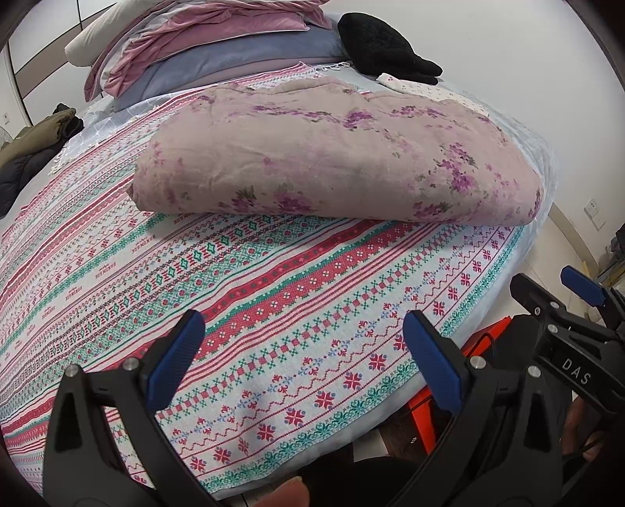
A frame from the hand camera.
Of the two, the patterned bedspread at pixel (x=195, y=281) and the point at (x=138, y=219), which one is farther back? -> point at (x=138, y=219)
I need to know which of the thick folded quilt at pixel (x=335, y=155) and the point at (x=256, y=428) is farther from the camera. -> thick folded quilt at pixel (x=335, y=155)
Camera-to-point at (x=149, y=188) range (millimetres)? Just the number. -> 199
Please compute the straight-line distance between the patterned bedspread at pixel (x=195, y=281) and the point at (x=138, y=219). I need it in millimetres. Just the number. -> 135
